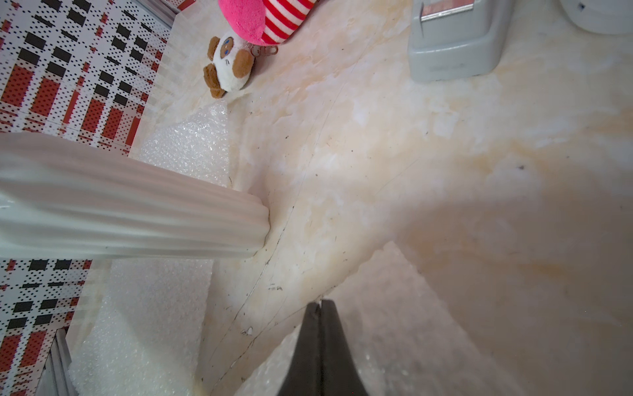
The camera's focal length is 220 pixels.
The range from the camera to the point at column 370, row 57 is 19.0 centimeters.
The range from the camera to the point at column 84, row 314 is 42.2 centimeters.
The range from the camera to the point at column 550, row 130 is 11.5 centimeters.
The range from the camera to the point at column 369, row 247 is 15.3 centimeters.
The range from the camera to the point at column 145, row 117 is 50.3 centimeters.
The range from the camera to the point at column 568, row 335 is 9.7 centimeters.
